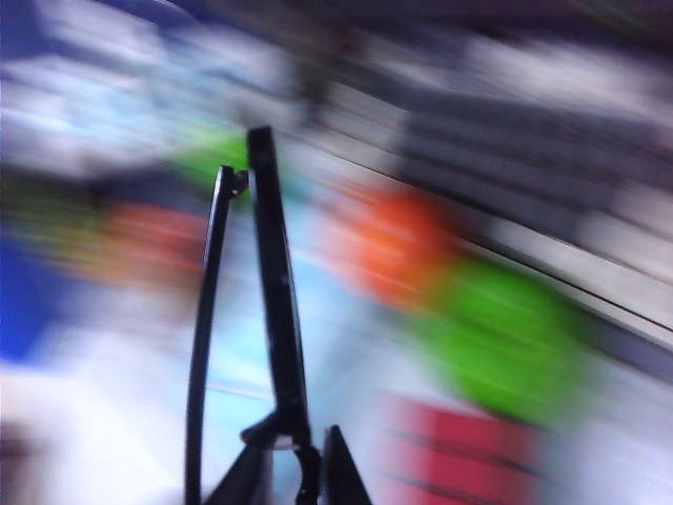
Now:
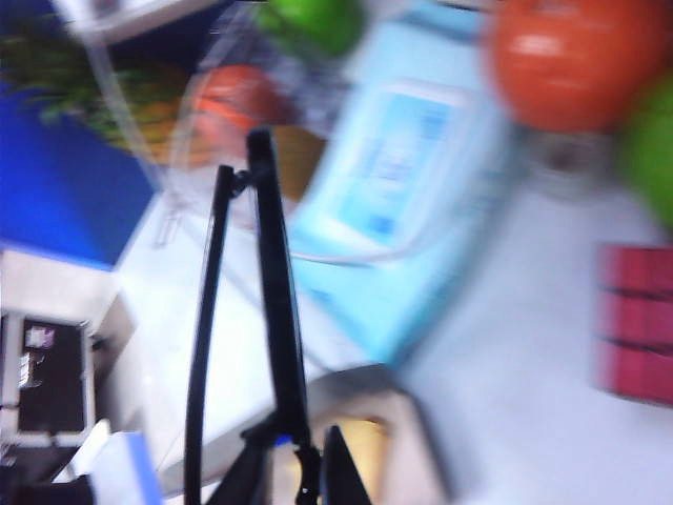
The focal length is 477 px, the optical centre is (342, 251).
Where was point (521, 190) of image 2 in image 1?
[391, 348]
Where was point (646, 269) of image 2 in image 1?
[435, 426]
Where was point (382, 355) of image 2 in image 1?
hidden
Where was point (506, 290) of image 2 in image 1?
[372, 432]
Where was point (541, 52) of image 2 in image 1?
[377, 260]
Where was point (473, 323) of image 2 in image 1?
hidden
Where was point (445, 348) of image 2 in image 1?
hidden
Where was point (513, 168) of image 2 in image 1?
[384, 331]
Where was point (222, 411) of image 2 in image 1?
out of view
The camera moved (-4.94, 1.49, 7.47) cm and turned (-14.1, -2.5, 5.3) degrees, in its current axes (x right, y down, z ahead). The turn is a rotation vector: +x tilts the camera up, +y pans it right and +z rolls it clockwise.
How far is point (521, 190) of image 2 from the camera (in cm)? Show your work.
In image 1: (391, 348)
Lens distortion: small
Without the rotation = (391, 348) rotated by (14.1, 2.5, -5.3) degrees = (414, 224)
Shift in x = 414 - 521 = -107 px
Pixels from centre = 414 - 342 = 72 px
Depth = (focal length * move right - pixels from centre * move ahead) / shift = (477 * (-4.94) - 72 * 7.47) / (-107) = (-2356.38 - 537.84) / (-107) = -2894.22 / (-107) = 27.0 cm
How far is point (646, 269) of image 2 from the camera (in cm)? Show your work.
In image 1: (435, 426)
Lens distortion: small
Without the rotation = (435, 426) rotated by (14.1, 2.5, -5.3) degrees = (461, 293)
Shift in x = 461 - 646 = -185 px
Pixels from centre = 461 - 342 = 119 px
Depth = (focal length * move right - pixels from centre * move ahead) / shift = (477 * (-4.94) - 119 * 7.47) / (-185) = (-2356.38 - 888.93) / (-185) = -3245.31 / (-185) = 17.5 cm
